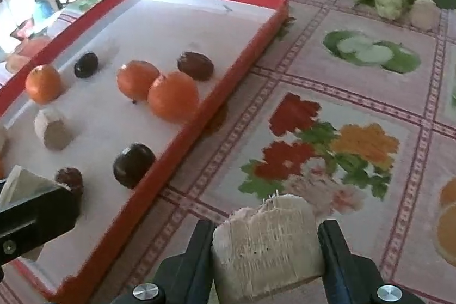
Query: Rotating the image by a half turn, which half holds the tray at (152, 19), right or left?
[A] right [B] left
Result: A
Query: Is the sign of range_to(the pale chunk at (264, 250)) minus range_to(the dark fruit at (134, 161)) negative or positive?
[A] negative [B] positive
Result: A
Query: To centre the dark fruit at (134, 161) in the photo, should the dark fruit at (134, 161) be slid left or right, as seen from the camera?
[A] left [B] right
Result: B
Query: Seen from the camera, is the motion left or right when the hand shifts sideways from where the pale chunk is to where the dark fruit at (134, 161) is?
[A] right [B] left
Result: B
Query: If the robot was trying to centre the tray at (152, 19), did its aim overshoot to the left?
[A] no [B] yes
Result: A
